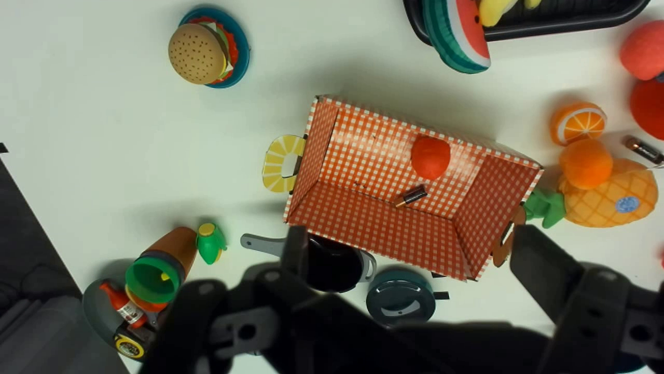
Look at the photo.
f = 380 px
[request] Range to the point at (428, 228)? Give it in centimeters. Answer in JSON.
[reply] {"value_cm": 54.7}
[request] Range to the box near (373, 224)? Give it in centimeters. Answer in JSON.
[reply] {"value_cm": 53.2}
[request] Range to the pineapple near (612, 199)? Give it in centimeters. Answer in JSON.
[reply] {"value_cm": 44.0}
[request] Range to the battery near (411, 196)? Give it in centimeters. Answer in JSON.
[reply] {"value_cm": 54.6}
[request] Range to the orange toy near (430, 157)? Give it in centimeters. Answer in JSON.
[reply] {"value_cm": 48.0}
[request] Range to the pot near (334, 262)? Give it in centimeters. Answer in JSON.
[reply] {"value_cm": 58.2}
